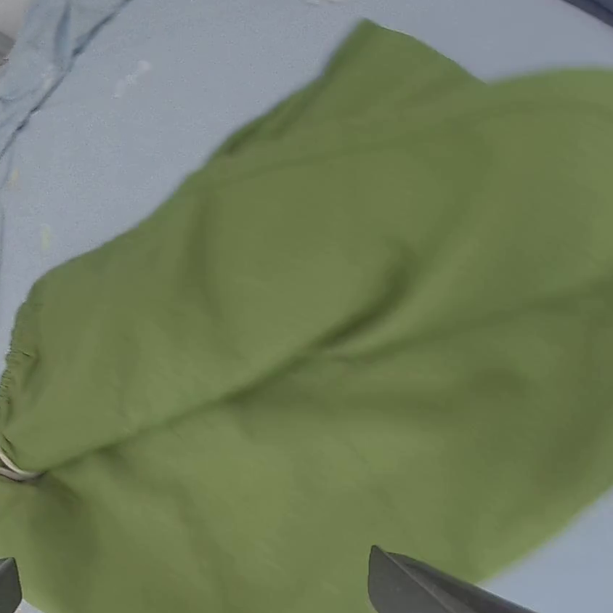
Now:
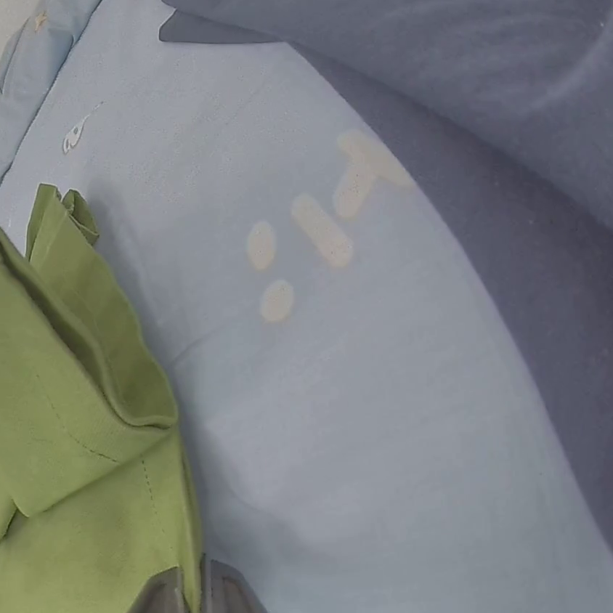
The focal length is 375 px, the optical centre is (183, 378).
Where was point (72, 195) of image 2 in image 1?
[412, 46]
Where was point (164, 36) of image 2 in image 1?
out of view
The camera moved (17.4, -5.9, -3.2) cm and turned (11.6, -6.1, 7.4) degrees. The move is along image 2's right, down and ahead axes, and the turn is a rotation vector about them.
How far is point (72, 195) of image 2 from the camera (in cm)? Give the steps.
Match in image 1: (412, 46)
Lens distortion: too large to triangulate
Depth by eye ≈ 18.8 cm
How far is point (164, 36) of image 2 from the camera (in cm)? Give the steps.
Match in image 1: out of view, so can't triangulate
Depth by eye ≈ 17.6 cm
